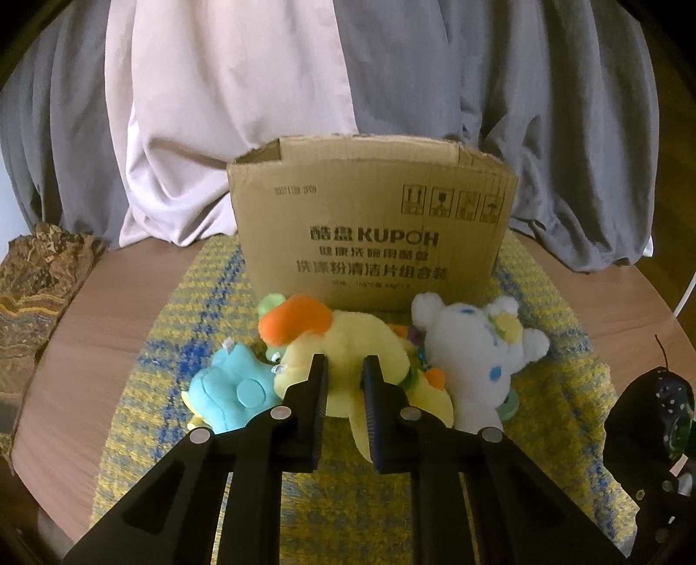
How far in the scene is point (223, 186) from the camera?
1.308 ft

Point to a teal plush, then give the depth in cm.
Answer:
[231,391], 15.1 cm

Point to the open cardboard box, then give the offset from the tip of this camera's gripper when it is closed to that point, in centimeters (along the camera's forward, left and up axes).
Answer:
(374,230), offset (7.3, -2.4, 8.5)

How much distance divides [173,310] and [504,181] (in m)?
0.36

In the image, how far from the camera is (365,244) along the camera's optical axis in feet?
0.70

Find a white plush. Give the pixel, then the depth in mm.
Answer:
(474, 352), 152 mm

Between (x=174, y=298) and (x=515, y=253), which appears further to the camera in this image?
(x=515, y=253)

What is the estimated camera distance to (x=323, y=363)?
0.11 m

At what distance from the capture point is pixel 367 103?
1.244ft

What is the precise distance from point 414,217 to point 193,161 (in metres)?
0.39

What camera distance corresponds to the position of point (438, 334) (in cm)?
17.3

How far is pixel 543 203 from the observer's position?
0.36 meters

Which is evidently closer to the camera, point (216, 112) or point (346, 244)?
point (346, 244)

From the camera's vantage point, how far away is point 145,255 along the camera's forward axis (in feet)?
1.31

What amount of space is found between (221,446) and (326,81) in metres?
0.52

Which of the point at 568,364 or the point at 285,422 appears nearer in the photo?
the point at 285,422

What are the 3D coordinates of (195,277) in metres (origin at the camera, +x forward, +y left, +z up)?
(0.328, 0.205, 0.025)

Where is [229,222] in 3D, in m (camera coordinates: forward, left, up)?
(0.409, 0.191, 0.123)

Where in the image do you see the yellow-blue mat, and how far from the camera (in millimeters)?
[174,330], 254 millimeters

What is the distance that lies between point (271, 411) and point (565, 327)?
323 millimetres

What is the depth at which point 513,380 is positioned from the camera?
0.20m

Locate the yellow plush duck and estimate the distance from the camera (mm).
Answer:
(348, 343), 121 mm
